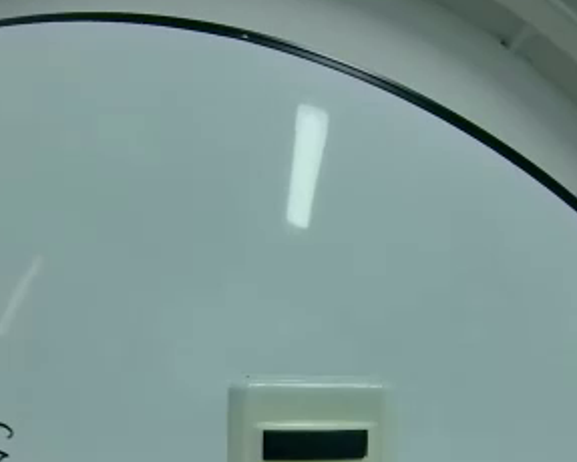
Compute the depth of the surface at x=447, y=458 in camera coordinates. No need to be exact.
approximately 12 cm

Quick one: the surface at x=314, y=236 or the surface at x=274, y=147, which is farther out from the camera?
the surface at x=274, y=147

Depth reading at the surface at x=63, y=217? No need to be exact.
approximately 18 cm

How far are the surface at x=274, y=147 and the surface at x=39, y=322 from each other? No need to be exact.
approximately 18 cm

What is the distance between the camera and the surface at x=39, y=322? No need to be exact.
approximately 15 cm

